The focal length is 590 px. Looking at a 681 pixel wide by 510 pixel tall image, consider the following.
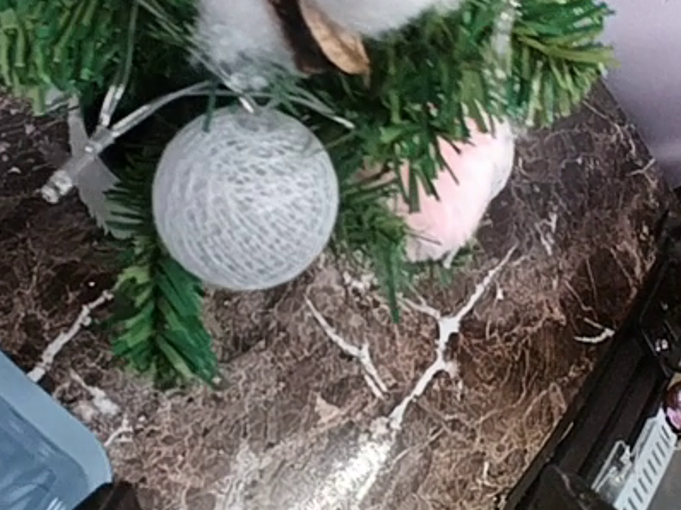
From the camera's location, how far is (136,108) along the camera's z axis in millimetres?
141

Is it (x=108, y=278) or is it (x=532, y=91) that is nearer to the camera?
(x=532, y=91)

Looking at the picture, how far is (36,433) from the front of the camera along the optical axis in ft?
0.57

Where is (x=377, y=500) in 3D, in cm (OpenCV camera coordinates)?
(2.0, 13.4, 30.2)

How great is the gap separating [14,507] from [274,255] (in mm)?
178

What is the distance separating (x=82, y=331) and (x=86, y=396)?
31 mm

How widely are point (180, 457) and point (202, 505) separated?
0.084 feet

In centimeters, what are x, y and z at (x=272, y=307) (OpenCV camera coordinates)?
(-3.6, 2.8, 31.2)

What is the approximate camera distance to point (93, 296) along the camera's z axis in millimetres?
264

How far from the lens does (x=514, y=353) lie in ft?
1.28

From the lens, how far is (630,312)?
0.48 meters

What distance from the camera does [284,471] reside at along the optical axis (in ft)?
0.93

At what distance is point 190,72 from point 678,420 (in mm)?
507

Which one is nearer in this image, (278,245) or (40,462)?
(278,245)

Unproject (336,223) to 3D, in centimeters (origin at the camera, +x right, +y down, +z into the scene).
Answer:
(-0.1, -0.9, 16.9)

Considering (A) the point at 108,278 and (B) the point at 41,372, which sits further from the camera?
(A) the point at 108,278

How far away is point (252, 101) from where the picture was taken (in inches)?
5.53

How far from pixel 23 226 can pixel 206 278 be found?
0.527ft

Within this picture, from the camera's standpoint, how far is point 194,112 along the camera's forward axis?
14.5 cm

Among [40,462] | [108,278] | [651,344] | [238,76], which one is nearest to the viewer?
[238,76]

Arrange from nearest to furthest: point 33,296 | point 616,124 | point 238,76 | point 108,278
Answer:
point 238,76 → point 33,296 → point 108,278 → point 616,124

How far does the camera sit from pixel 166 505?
24.8 centimetres

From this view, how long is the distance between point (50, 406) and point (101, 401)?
90 mm
